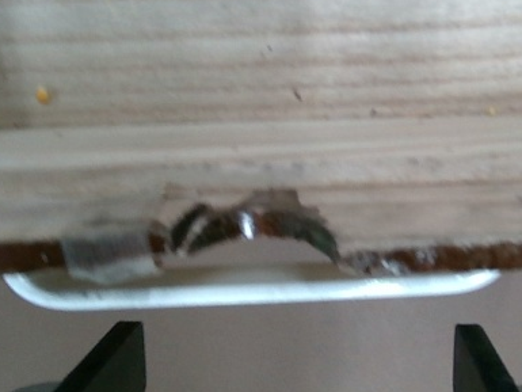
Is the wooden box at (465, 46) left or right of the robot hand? Right.
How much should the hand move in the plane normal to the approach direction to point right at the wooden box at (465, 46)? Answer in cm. 5.6 centimetres to the right / 9.7 centimetres up.
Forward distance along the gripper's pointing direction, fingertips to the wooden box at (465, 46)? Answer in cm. About 2.5 centimetres.
